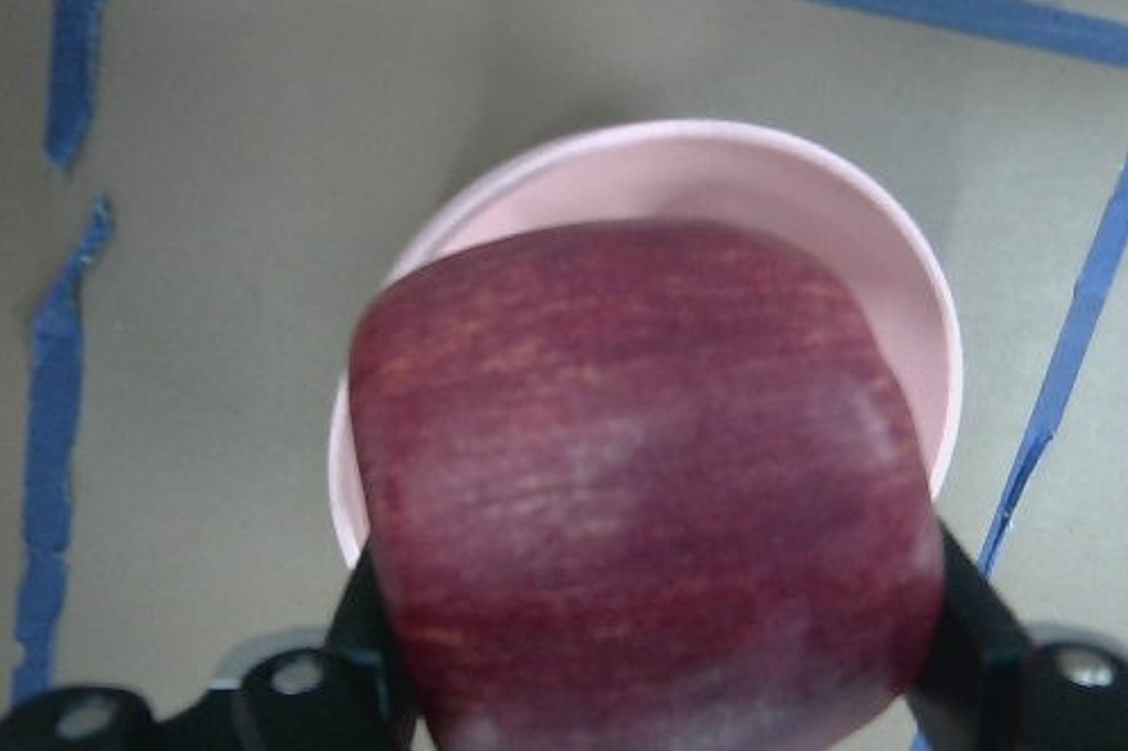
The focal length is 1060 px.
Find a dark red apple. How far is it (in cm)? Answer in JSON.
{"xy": [659, 552], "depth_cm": 11.8}
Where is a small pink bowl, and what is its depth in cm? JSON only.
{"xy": [770, 180], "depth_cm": 21.9}
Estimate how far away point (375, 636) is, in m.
0.12
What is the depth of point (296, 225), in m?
0.22
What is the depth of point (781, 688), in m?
0.12
